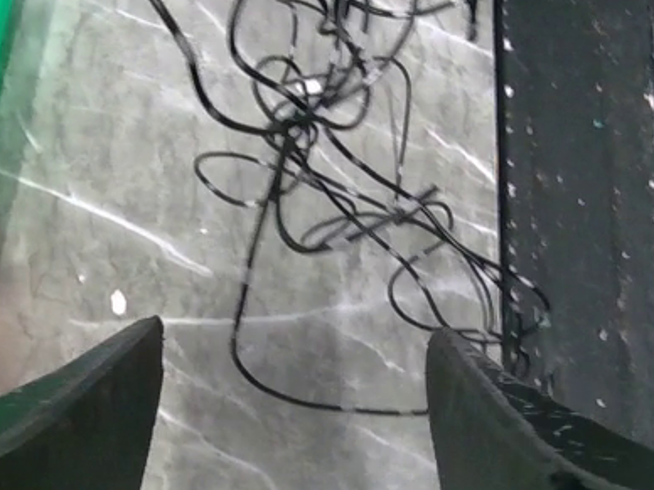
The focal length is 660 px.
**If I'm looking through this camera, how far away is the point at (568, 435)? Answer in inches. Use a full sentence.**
The camera is separated from the point at (568, 435) by 3.4 inches.

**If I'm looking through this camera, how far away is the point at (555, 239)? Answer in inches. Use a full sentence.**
The camera is separated from the point at (555, 239) by 9.6 inches.

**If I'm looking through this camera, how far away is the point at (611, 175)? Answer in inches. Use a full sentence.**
The camera is separated from the point at (611, 175) by 10.0 inches.

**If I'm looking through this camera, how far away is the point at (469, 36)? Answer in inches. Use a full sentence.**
The camera is separated from the point at (469, 36) by 10.5 inches.

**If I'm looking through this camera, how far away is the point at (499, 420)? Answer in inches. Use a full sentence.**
The camera is separated from the point at (499, 420) by 3.6 inches.

